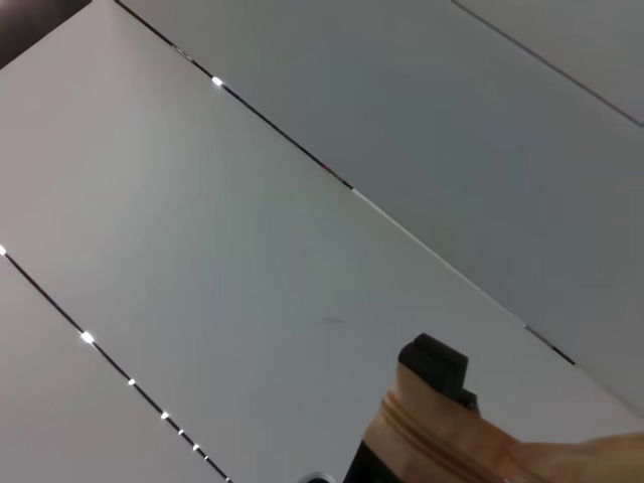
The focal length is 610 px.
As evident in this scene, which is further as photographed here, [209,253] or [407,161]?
[209,253]

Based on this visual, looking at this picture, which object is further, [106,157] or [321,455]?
[106,157]

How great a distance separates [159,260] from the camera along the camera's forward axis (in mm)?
854

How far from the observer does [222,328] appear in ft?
2.691

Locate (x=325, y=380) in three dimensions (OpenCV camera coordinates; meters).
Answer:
(-0.004, 0.181, 0.798)

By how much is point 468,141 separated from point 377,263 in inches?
10.24

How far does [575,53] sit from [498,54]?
7.8cm

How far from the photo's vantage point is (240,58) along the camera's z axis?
0.862 metres

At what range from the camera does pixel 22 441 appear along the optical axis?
0.762 metres

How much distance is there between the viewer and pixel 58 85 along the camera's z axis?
95.4 cm

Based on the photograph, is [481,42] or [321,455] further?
[321,455]

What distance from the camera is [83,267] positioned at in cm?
84.8

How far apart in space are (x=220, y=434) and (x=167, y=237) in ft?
0.923

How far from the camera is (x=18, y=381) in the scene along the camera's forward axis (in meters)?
0.789

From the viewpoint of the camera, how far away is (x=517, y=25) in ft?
1.640

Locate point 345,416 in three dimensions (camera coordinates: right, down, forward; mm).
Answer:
(21, 222, 783)

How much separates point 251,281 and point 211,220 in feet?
0.359

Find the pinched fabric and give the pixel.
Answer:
(452, 442)
